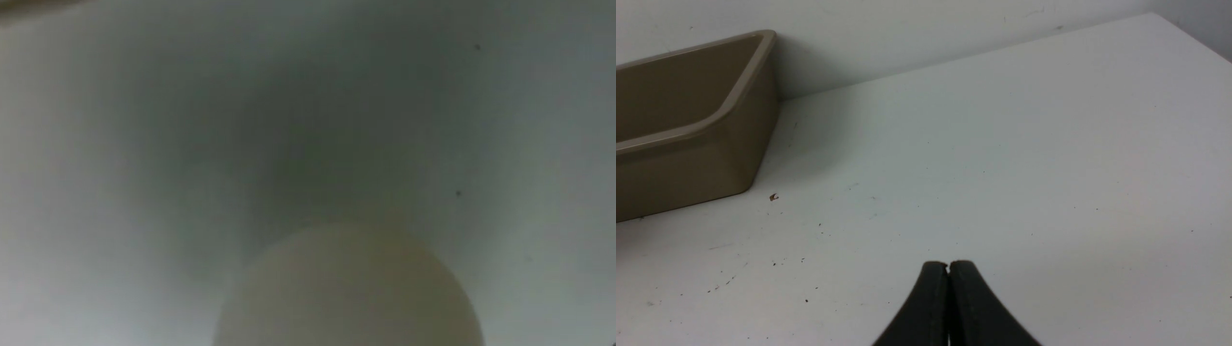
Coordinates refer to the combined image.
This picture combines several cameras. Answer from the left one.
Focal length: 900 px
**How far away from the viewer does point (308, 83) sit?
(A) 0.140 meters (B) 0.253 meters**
A

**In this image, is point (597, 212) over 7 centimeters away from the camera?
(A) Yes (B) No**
A

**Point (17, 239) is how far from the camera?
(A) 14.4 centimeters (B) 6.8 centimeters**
A

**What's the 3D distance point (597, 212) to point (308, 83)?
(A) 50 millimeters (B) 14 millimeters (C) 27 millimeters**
A

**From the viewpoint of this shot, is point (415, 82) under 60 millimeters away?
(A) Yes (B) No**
B

